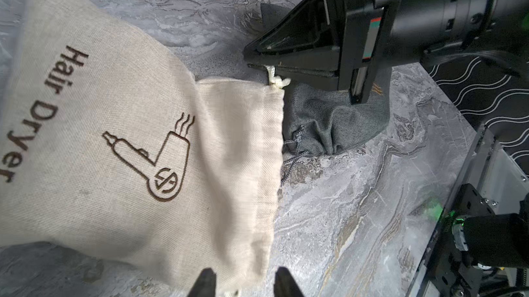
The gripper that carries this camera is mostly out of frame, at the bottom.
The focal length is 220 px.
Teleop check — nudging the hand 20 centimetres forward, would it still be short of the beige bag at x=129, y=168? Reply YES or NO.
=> NO
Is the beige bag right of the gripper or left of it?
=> left
